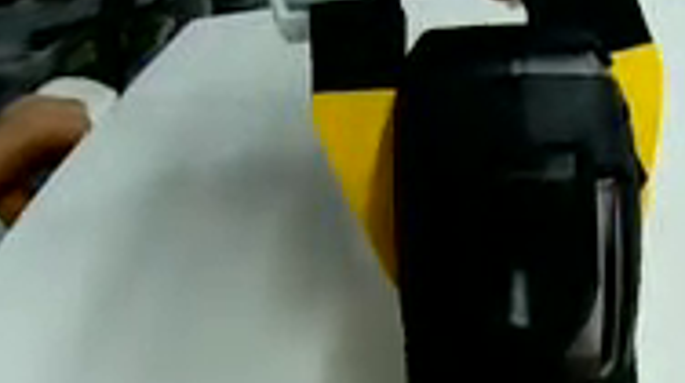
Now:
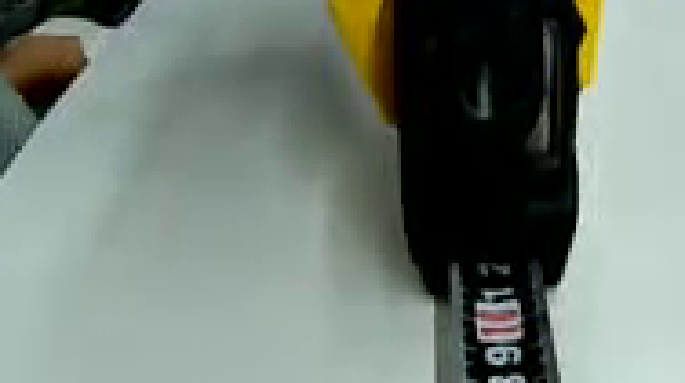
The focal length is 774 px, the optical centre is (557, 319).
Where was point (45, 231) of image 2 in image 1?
[3, 373]
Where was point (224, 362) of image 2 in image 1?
out of view
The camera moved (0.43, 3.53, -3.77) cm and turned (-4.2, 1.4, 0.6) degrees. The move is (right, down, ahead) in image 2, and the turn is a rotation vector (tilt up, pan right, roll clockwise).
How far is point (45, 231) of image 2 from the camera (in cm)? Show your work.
In image 1: (3, 373)
Lens distortion: too large to triangulate
Estimated depth ≈ 22.9 cm
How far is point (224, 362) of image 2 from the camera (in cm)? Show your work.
In image 1: out of view, so can't triangulate
Estimated depth ≈ 19.0 cm
